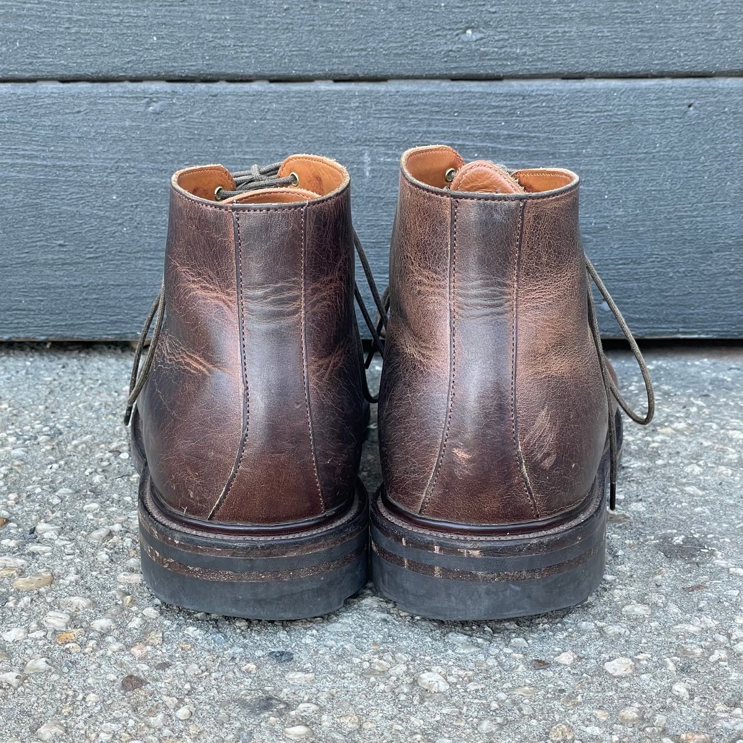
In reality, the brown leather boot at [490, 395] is 9 centimetres wide.
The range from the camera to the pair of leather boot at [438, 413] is 47 centimetres.
